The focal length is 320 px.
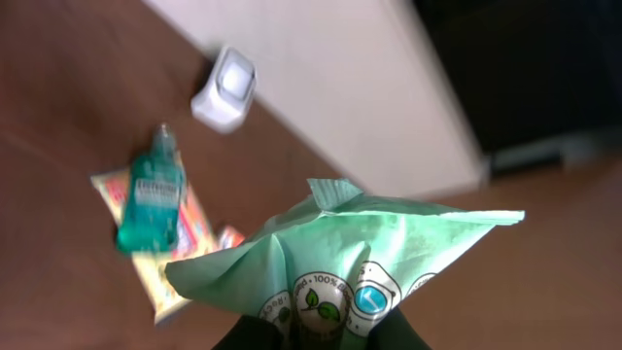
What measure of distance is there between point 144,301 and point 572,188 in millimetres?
1043

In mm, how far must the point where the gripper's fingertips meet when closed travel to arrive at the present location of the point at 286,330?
23

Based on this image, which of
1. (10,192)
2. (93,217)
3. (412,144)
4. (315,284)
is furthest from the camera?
(412,144)

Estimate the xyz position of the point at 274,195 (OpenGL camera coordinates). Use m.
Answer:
(-0.085, -0.045, -0.696)

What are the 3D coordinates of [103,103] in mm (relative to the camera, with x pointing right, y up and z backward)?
(-301, 103, -448)

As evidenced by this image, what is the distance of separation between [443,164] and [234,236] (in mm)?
657

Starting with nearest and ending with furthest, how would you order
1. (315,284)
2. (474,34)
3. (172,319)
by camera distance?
(315,284) < (172,319) < (474,34)

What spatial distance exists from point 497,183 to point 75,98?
106.0cm

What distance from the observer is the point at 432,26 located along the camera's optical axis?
0.61m

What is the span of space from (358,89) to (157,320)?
0.57 meters

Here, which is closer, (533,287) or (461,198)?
(533,287)

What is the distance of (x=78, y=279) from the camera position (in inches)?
14.83

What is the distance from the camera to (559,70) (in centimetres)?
68.9

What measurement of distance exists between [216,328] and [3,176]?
34.9 centimetres

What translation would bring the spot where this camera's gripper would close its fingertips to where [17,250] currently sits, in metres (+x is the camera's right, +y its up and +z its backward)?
(-0.321, -0.048, -0.245)

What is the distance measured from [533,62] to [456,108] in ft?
0.57

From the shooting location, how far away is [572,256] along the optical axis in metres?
0.79

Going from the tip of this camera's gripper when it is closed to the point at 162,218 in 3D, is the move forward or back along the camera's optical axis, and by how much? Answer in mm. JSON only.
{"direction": "forward", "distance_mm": 336}

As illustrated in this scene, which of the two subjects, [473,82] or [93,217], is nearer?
[93,217]

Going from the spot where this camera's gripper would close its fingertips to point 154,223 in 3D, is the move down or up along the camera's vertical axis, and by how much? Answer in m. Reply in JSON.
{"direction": "down", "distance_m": 0.030}

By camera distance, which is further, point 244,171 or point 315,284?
point 244,171

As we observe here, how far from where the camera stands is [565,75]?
2.300 ft

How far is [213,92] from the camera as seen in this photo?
0.54 metres

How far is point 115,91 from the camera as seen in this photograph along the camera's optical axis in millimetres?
466

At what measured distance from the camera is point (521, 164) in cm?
96.1

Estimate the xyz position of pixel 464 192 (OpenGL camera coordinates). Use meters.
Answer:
(0.492, -0.054, -1.026)

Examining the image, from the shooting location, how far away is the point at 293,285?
74 mm
